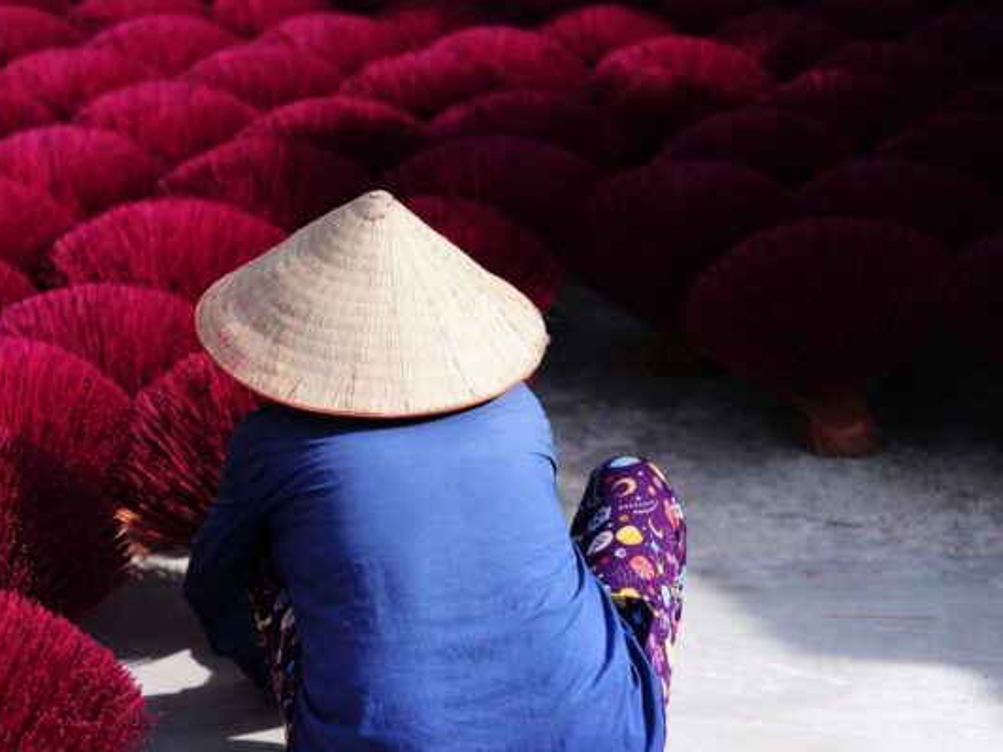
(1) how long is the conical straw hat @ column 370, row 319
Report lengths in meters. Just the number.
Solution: 0.397
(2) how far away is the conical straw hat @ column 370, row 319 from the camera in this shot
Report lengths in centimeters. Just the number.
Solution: 287.3
